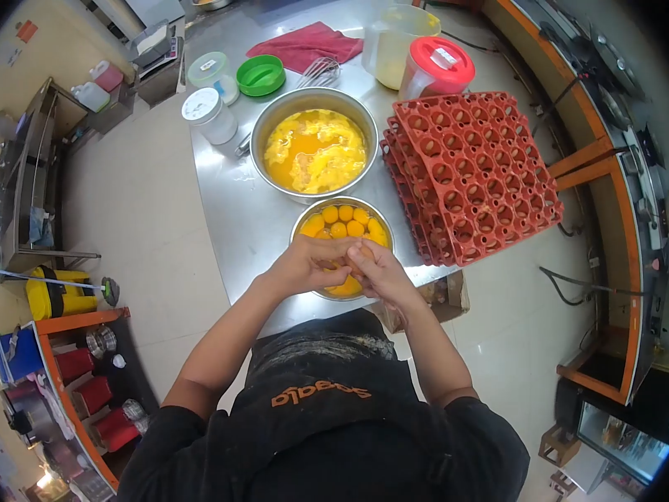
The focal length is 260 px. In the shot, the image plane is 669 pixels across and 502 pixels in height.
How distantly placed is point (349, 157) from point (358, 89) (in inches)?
10.40

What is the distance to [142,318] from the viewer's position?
1498 mm

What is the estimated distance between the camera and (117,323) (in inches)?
54.16

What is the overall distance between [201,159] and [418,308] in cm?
59.3

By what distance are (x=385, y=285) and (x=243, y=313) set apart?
20.9 centimetres

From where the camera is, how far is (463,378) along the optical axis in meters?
0.35

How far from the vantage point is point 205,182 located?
1.828 feet

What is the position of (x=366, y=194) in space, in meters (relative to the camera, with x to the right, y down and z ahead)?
(0.072, -0.126, 0.561)

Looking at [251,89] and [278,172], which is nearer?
[278,172]

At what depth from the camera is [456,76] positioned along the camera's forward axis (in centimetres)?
34.6

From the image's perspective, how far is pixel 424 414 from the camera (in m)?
0.22

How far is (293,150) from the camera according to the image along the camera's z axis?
1.647 ft

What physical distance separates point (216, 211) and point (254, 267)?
0.533 feet

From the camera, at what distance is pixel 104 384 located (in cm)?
120.0

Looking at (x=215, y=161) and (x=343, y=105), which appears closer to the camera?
(x=343, y=105)

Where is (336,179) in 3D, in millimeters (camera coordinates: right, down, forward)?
(5, -141, 496)

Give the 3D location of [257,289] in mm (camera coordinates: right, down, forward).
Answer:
(-109, 54, 351)

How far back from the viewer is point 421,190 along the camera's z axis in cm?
42.3

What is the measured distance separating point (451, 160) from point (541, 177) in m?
0.24

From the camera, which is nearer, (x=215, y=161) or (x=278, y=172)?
(x=278, y=172)

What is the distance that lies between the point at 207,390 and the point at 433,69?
2.155ft
